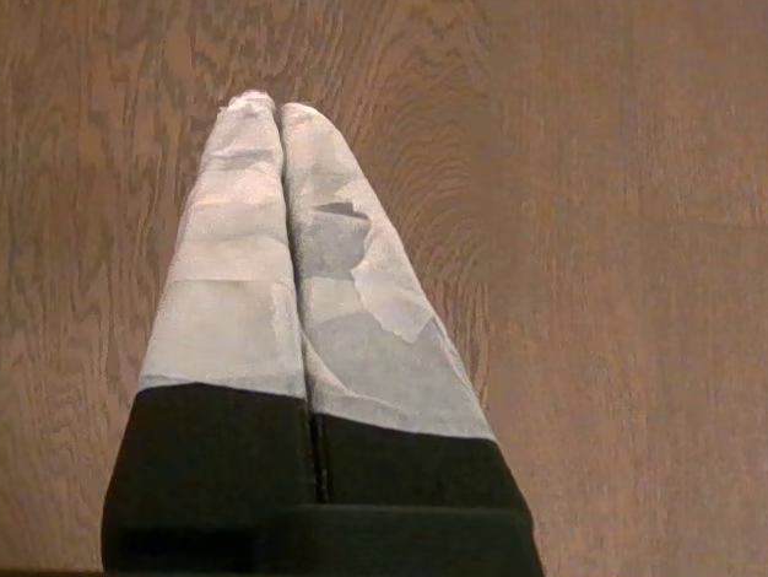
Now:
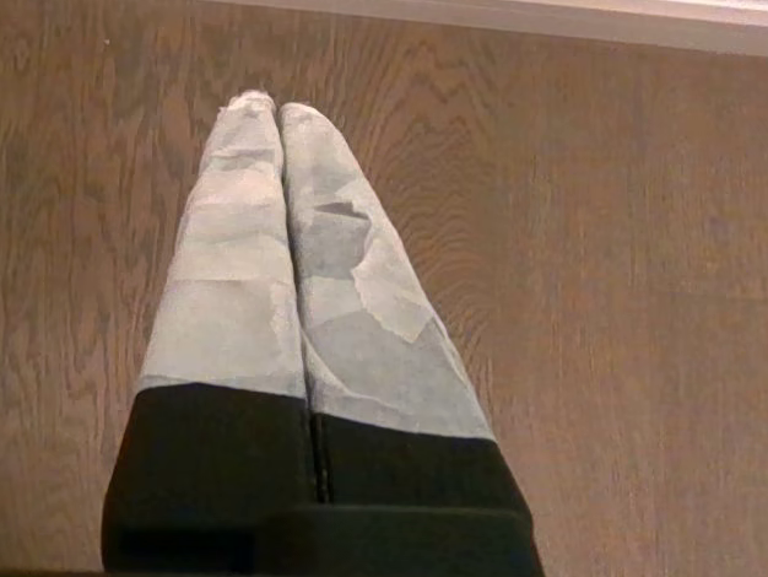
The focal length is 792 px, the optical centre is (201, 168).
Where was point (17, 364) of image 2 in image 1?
[24, 285]
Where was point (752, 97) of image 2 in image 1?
[741, 31]
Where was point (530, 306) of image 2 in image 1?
[525, 231]
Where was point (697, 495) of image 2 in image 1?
[688, 414]
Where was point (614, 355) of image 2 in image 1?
[607, 279]
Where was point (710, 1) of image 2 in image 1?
out of view
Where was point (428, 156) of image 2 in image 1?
[425, 87]
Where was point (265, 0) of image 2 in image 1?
out of view
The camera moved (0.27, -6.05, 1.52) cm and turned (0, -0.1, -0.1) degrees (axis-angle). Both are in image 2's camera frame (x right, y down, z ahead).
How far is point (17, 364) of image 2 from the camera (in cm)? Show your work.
Same point in image 1: (24, 285)
Lens distortion: small
With the camera's turn undone = (24, 285) rotated by (0, 0.1, 0.1) degrees = (25, 285)
Parallax in y = 285 - 364 = -79 px
Pixels from centre = 285 - 168 = 117 px
Depth = (focal length · move down - pixels from centre · move ahead) / parallax = (792 · (-6.05) - 117 · 1.52) / (-79) = (-4791.6 - 177.84) / (-79) = -4969.44 / (-79) = 62.9 cm
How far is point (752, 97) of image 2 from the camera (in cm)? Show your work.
Same point in image 1: (741, 31)
Lens distortion: small
With the camera's turn undone = (741, 31) rotated by (0, 0.1, 0.1) degrees = (743, 32)
Parallax in y = 32 - 97 = -65 px
Pixels from centre = 32 - 168 = -136 px
Depth = (focal length · move down - pixels from centre · move ahead) / parallax = (792 · (-6.05) - (-136) · 1.52) / (-65) = (-4791.6 - (-206.72)) / (-65) = -4584.88 / (-65) = 70.5 cm
